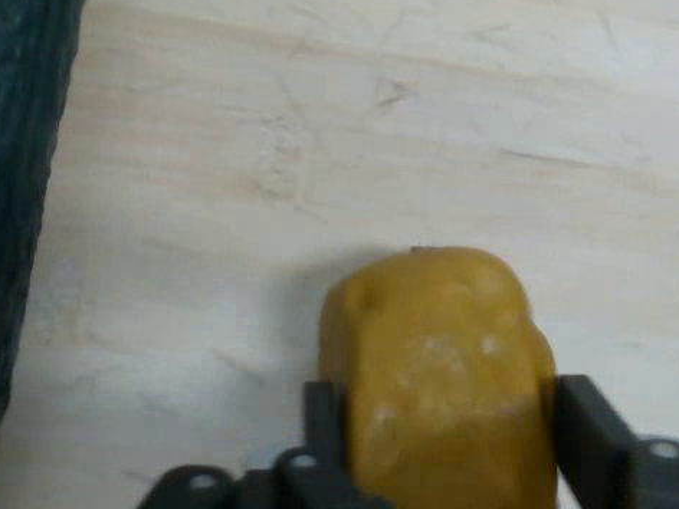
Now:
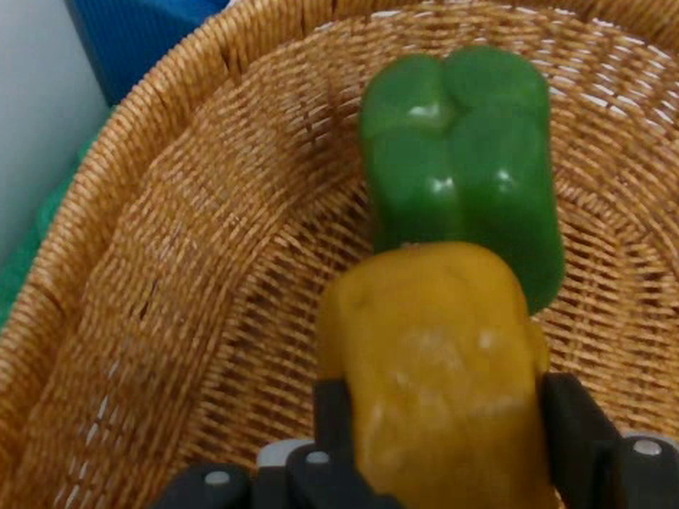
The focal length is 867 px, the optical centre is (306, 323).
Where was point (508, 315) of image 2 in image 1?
moved
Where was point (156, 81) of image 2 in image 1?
out of view
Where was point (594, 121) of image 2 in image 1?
out of view
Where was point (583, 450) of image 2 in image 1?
on the gripper
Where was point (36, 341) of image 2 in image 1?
out of view
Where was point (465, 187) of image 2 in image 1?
out of view
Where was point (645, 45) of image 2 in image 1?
out of view
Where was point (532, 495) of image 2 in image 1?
moved
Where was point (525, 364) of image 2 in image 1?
moved
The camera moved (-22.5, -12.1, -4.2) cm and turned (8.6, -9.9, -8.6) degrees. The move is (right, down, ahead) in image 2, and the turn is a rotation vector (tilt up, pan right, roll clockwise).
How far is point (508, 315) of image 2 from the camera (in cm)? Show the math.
In image 1: it moved, so can't triangulate
Depth ~ 19.2 cm
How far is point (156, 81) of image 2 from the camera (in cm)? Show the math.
In image 1: out of view, so can't triangulate
Depth ~ 26.8 cm
